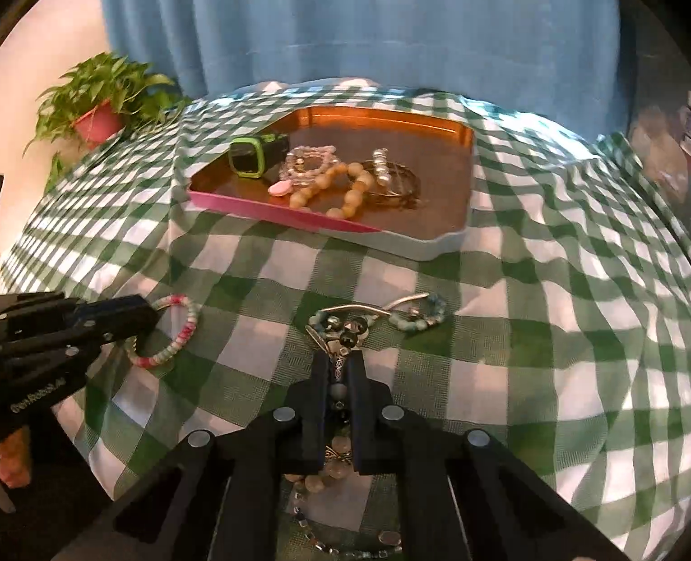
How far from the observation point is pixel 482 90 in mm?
350

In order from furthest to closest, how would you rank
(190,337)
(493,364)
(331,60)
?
(331,60) > (190,337) > (493,364)

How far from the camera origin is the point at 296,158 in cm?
24.8

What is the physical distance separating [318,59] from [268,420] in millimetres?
615

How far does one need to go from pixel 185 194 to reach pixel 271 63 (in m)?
0.461

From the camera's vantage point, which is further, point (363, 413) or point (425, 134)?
point (425, 134)

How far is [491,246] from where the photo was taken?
170 millimetres

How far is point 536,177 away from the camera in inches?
9.08

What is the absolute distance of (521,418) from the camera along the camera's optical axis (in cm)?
9.8

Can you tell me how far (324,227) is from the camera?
0.180m

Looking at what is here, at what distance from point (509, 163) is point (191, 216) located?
33.7 cm

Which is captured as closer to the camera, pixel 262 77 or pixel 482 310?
pixel 482 310

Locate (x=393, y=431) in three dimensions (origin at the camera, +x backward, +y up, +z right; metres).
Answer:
(-0.067, -0.042, 0.013)

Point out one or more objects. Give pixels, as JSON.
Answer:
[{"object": "beaded necklace", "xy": [340, 339]}]

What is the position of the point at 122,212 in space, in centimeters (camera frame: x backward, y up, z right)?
(-24.0, 8.2, -26.0)

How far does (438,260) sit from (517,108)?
41.5 cm

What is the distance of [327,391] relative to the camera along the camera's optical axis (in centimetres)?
8.8

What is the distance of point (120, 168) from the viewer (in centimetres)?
35.0
